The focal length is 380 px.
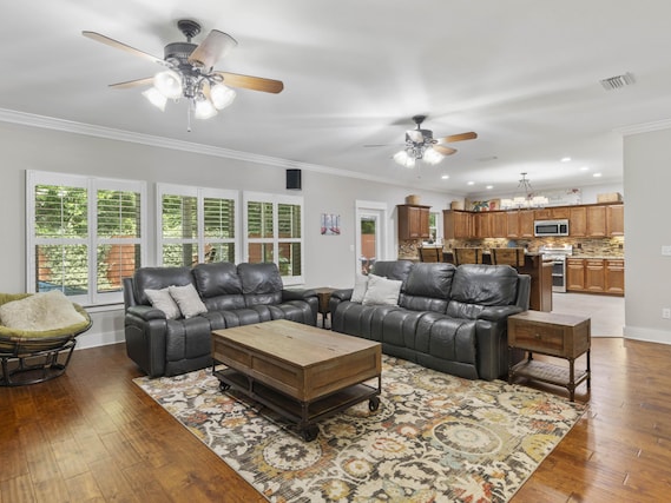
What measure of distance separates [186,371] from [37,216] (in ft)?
8.15

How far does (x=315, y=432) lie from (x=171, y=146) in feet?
14.0

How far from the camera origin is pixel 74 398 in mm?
3040

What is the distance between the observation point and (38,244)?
162 inches

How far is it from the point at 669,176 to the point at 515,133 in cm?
178

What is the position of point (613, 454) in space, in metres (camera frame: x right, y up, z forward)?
(1.61, -1.18, 2.30)

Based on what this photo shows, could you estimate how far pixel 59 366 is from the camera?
3.68 meters

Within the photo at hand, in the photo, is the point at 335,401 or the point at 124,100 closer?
the point at 335,401

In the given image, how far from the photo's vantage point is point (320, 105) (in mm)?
3926

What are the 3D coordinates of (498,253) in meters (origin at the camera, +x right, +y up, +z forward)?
(2.50, -0.04, 6.03)

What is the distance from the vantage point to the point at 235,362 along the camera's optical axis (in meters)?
3.01

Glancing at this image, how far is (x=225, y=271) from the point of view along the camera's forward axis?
4711mm

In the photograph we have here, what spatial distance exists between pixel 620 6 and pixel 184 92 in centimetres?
283

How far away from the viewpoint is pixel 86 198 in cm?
444

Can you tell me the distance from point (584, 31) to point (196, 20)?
257cm

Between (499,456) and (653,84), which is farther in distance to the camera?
(653,84)

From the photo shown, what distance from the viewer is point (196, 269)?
4561mm

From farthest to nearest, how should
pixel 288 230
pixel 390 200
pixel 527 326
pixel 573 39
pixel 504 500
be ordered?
pixel 390 200, pixel 288 230, pixel 527 326, pixel 573 39, pixel 504 500

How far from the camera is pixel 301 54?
9.42 feet

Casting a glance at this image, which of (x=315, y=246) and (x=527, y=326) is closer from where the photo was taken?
(x=527, y=326)

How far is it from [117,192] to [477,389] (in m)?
4.55

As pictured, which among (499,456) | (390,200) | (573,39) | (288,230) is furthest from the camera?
(390,200)

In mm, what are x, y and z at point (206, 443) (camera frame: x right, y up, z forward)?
(-808, -1204, 2370)
